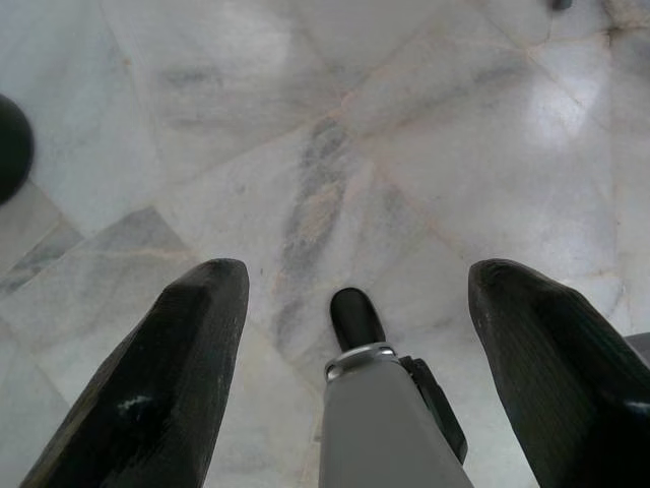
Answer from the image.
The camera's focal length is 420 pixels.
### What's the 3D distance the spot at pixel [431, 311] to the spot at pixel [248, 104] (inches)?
18.0 in

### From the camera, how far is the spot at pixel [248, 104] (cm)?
70.2 cm

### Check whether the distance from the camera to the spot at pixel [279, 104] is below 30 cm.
no

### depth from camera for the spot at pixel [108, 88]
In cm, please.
72.6 cm

